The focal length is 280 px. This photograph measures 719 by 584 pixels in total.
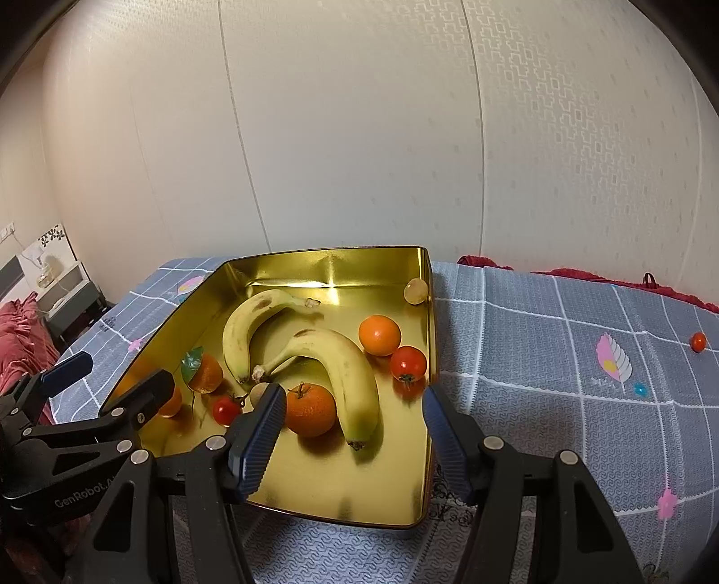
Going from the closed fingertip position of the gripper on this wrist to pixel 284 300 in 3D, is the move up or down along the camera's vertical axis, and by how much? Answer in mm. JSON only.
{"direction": "up", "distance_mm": 51}

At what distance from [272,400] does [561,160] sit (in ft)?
1.31

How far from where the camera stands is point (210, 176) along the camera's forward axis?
458mm

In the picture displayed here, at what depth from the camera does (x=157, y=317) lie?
0.36 meters

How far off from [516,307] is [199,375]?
32.6 cm

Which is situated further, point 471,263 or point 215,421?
point 471,263

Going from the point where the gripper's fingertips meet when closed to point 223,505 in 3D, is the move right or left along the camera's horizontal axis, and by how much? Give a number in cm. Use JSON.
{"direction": "left", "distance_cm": 3.3}

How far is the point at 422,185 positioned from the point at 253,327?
28.5 centimetres

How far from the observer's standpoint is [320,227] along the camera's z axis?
449 millimetres

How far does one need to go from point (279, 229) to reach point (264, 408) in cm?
44.6

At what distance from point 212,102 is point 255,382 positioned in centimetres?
49.7

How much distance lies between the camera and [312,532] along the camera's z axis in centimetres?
13.1

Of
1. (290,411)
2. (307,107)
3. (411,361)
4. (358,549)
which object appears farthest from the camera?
(307,107)

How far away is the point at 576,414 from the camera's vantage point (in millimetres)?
156

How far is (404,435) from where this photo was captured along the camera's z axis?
179 millimetres

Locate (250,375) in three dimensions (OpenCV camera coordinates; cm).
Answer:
(-9.5, 5.7, 23.6)

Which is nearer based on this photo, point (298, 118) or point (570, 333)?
point (570, 333)

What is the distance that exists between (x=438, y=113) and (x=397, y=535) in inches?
16.57

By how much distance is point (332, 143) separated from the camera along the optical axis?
348 millimetres

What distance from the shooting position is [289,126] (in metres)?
0.35

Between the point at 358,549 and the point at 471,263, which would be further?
the point at 471,263

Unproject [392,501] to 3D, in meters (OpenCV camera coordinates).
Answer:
(0.025, 0.118, 0.142)

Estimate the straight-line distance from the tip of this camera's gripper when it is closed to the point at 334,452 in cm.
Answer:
7.9

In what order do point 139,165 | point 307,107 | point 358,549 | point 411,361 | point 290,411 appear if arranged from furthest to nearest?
point 139,165
point 307,107
point 411,361
point 290,411
point 358,549

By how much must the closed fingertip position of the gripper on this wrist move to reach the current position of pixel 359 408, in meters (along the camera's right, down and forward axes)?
(0.003, 0.026, 0.044)

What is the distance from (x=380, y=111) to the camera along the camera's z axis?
0.29 m

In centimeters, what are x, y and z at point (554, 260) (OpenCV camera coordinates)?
(29.3, -7.7, 31.9)
